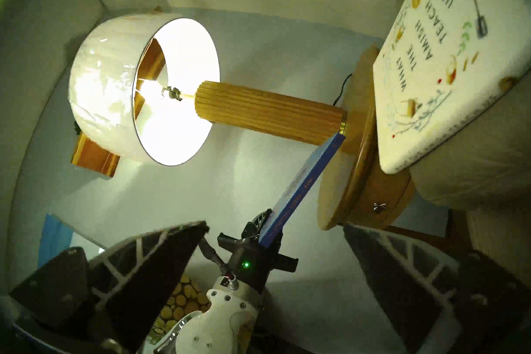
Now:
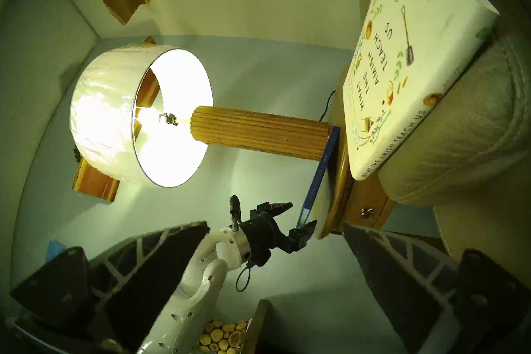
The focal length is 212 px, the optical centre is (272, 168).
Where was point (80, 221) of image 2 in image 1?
[79, 195]
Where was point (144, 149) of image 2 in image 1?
[147, 125]
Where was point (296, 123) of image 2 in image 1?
[309, 105]
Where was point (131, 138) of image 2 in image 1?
[131, 112]
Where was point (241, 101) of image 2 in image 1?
[249, 80]
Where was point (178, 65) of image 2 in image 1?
[185, 35]
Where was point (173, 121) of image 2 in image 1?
[177, 96]
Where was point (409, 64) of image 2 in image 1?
[481, 36]
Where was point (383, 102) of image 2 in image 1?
[440, 81]
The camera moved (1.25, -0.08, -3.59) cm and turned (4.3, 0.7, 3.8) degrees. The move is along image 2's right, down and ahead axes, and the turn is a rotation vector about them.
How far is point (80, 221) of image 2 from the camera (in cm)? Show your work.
Same point in image 1: (79, 195)
Lens distortion: too large to triangulate
Estimated depth ≈ 96.1 cm
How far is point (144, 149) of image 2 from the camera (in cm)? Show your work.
Same point in image 1: (147, 125)
Lens distortion: too large to triangulate
Estimated depth ≈ 106.2 cm
